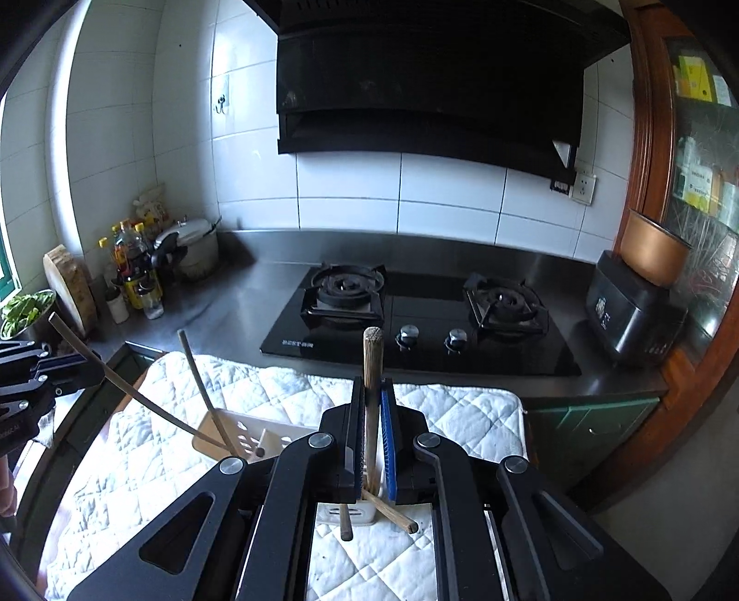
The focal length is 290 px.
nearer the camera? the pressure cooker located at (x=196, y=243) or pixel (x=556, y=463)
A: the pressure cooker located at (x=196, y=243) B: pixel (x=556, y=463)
B

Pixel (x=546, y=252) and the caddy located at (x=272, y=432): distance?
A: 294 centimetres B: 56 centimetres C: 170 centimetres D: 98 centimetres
D

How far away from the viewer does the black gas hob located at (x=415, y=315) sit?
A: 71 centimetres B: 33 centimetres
A

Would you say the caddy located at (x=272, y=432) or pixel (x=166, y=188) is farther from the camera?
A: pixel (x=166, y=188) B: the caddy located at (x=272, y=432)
A

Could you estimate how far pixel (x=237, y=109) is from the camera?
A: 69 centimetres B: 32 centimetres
A

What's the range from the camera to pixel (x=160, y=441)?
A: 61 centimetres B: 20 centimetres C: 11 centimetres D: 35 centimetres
D

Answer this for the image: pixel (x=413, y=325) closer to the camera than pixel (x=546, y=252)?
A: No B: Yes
B

